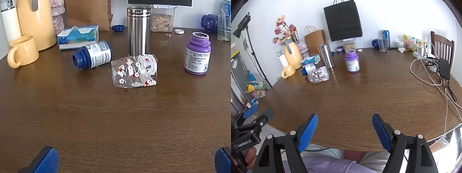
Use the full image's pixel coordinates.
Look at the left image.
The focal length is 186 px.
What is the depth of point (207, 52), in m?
0.415
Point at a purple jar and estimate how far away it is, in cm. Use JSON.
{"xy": [197, 53], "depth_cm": 41.5}
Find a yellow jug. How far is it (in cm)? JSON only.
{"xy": [34, 14], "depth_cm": 50.8}
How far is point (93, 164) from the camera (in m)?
0.250
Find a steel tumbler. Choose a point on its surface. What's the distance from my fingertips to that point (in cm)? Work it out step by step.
Where the fingertips would meet: at (135, 143), depth ≈ 13.1 cm
Steel tumbler: at (138, 31), depth ≈ 45.0 cm
Ahead = object depth - fingertip depth = 45.0 - 13.1 = 31.9 cm
Right of the fingertips ≈ 0.6 cm
Down from the fingertips ≈ -19.7 cm
Distance = √(ahead² + right² + down²) = √(31.9² + 0.6² + (-19.7)²) = 37.5 cm
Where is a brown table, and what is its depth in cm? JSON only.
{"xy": [137, 131], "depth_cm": 30.3}
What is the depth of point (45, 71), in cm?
47.0
